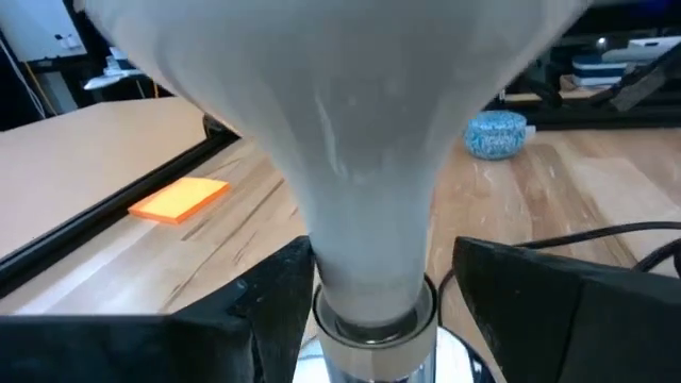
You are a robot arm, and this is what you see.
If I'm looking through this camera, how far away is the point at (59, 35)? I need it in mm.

3131mm.

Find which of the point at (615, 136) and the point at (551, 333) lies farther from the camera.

The point at (615, 136).

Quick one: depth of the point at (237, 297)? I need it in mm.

68mm.

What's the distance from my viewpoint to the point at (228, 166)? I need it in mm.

446mm.

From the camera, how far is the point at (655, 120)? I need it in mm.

367mm.

